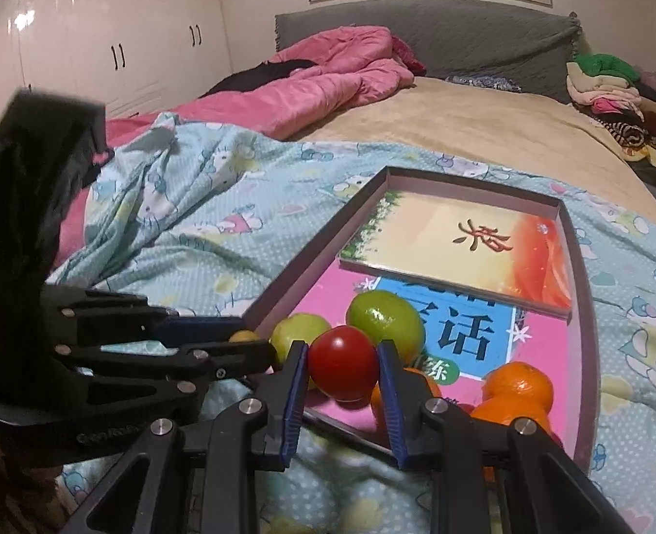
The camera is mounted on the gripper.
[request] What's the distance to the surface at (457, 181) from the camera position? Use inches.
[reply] Somewhere near 12.6 inches.
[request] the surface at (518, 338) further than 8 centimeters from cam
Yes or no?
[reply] yes
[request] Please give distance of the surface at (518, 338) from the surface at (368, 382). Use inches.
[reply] Best guess: 5.4 inches.
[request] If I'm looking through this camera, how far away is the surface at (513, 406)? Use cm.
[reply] Close to 9.4 centimeters.
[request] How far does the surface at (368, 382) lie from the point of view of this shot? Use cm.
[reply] The surface at (368, 382) sits about 10.8 centimeters away.
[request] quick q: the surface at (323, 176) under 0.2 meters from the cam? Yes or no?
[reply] no
